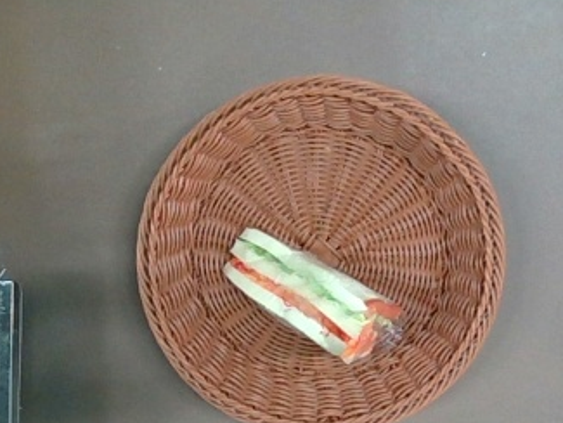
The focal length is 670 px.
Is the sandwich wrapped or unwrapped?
wrapped in clear plastic
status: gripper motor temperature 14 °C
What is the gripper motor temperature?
14 °C
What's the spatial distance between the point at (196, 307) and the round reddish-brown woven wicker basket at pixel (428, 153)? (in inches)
9.2
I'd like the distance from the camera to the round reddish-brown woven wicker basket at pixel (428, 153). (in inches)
21.1
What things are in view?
wrapped sandwich, wicker basket, dark object at left edge
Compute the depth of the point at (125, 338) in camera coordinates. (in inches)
23.8
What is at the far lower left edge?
a dark object with a pale edge
